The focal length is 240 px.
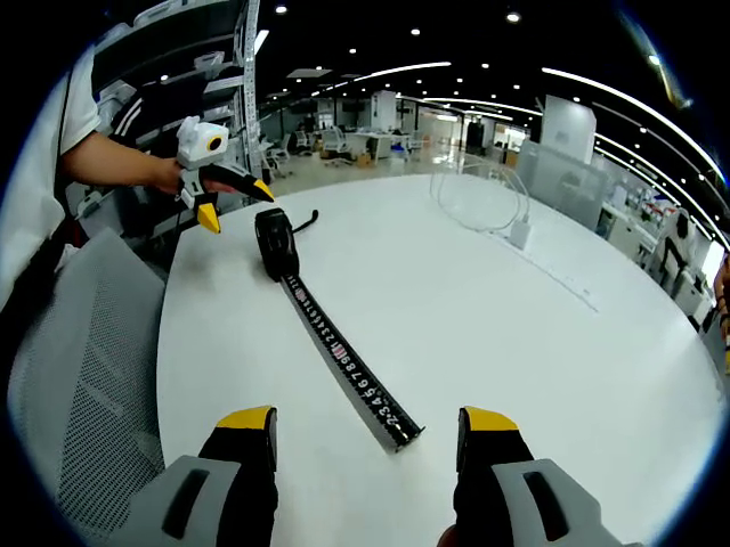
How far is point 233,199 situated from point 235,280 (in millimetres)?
880

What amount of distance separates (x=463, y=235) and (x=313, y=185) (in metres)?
3.032

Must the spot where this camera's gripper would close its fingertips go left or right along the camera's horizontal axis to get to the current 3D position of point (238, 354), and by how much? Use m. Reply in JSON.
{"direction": "left", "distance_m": 0.136}

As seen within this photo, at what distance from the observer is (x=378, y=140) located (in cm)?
380.2

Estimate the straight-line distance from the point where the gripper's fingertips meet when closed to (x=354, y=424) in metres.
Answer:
0.064

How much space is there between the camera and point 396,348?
22.9cm

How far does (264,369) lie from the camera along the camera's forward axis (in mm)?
204

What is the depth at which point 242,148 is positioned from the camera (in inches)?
40.61

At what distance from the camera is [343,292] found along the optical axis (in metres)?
0.293

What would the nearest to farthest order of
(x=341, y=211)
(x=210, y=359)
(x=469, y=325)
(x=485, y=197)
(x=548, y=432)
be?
1. (x=548, y=432)
2. (x=210, y=359)
3. (x=469, y=325)
4. (x=341, y=211)
5. (x=485, y=197)

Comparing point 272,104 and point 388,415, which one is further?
point 272,104

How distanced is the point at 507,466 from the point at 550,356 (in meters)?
0.227

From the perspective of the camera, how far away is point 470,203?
22.70 inches

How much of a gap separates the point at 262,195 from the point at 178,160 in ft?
0.531

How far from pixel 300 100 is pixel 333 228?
5.710m

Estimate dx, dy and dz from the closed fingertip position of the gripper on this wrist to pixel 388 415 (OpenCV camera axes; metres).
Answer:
(0.011, 0.032, 0.038)

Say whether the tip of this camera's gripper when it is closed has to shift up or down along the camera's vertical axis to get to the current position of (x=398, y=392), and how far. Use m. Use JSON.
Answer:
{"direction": "down", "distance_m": 0.025}

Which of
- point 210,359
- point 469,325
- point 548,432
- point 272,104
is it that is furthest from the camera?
point 272,104

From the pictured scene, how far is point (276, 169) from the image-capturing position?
3.681 metres

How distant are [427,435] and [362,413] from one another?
5.5cm

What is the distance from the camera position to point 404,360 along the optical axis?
0.218 m

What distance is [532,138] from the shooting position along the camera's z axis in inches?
143.81

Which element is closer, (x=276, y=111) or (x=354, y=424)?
(x=354, y=424)

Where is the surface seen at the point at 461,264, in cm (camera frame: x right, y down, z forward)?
(14.0, -3.8, 34.4)

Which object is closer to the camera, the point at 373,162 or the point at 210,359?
the point at 210,359

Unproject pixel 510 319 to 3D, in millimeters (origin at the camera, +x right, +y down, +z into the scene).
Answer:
(173, 36, 257)

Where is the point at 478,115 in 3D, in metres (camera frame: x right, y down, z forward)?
(2.587, -4.103, 4.137)
